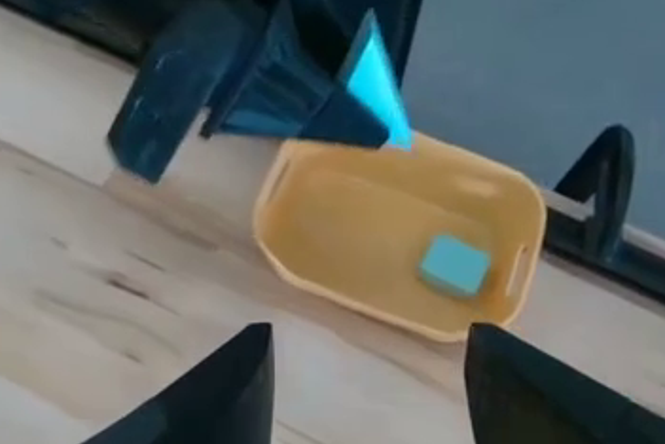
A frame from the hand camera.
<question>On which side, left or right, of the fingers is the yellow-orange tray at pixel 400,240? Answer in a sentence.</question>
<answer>Measured against the claw, the yellow-orange tray at pixel 400,240 lies right.</answer>
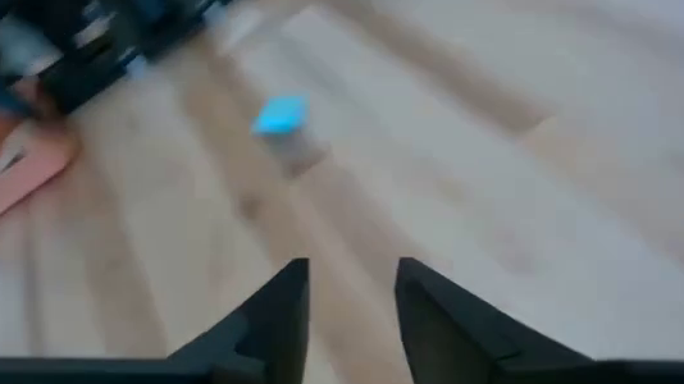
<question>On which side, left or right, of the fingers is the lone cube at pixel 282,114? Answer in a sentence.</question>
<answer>Measured against the claw, the lone cube at pixel 282,114 lies left.</answer>
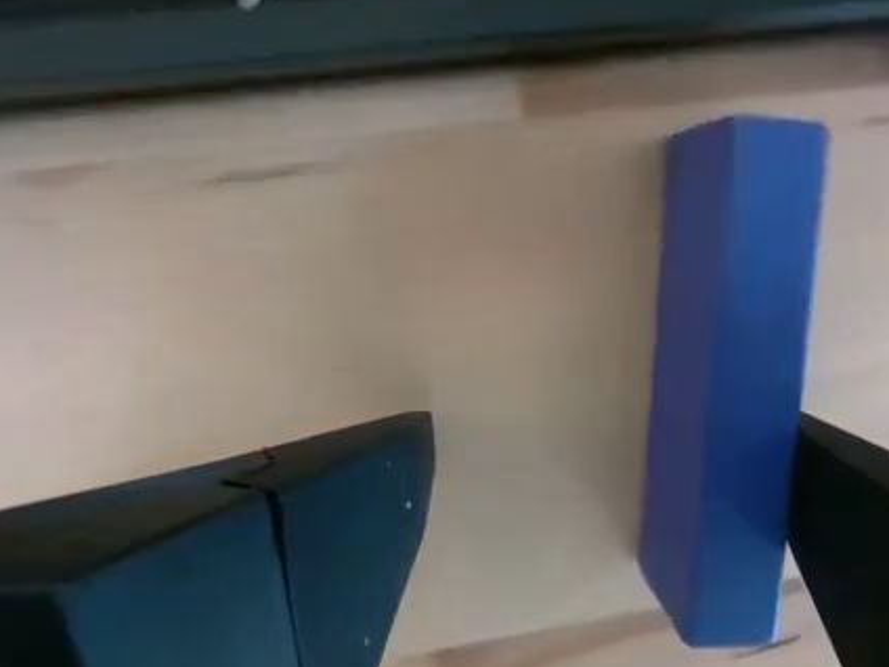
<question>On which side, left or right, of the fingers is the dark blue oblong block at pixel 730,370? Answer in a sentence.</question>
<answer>Measured against the claw, the dark blue oblong block at pixel 730,370 lies right.</answer>
